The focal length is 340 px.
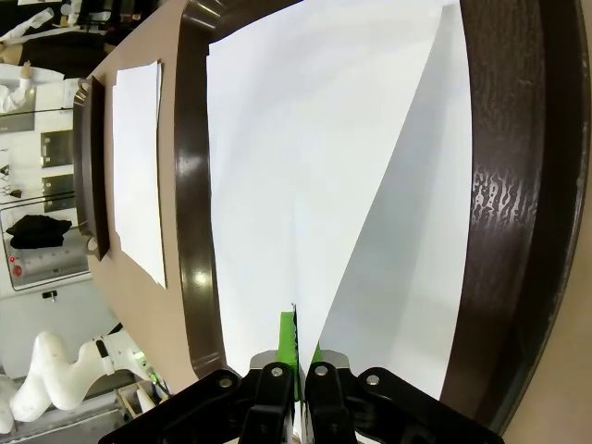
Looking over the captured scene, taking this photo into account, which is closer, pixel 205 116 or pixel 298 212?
pixel 298 212

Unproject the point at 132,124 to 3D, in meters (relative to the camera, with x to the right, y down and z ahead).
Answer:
(-0.239, -0.155, 0.427)

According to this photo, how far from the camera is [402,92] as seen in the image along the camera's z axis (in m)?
0.149

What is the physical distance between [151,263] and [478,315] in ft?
1.399

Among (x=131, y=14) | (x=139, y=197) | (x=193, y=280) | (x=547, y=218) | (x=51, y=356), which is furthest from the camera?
(x=131, y=14)

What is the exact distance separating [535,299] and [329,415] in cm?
10.4

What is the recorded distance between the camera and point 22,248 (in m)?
3.185

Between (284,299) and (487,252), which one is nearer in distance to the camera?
(487,252)

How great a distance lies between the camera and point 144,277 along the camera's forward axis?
483 mm

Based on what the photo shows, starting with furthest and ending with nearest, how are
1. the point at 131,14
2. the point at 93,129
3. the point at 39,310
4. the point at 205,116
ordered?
the point at 39,310
the point at 131,14
the point at 93,129
the point at 205,116

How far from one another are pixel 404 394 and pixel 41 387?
1.066m

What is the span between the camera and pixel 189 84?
10.19 inches

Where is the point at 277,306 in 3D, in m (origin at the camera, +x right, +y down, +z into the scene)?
(-0.016, 0.056, 0.246)

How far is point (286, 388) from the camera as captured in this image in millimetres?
92

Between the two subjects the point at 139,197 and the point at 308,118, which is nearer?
the point at 308,118

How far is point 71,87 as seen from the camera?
3.164 meters

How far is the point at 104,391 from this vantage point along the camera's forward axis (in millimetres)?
3275

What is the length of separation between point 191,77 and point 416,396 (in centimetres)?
28.0

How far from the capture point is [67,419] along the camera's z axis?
2988 millimetres

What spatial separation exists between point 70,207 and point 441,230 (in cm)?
460.5

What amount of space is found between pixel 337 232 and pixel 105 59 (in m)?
0.628

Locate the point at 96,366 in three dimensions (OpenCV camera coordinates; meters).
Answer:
(-0.579, 0.388, 0.785)

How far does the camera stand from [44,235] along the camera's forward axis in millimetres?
3316
